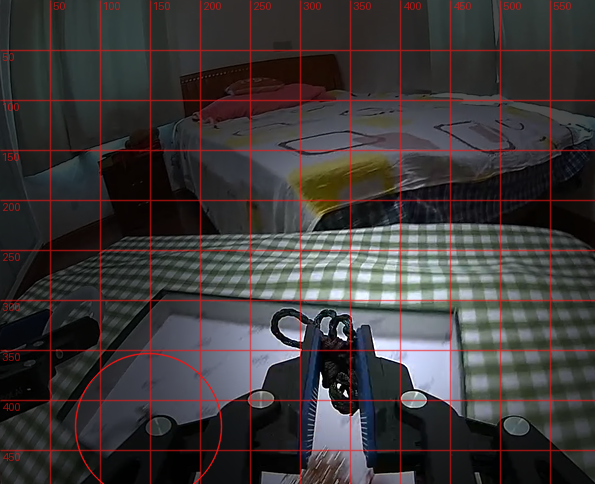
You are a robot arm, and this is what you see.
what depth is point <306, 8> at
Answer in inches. 93.6 inches
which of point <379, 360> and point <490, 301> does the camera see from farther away point <490, 301>
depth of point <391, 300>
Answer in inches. 13.4 inches
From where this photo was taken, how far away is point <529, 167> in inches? 33.6 inches
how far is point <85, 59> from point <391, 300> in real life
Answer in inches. 99.9 inches
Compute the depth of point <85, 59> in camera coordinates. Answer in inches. 68.1 inches
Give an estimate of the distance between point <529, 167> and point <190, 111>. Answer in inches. 87.2 inches
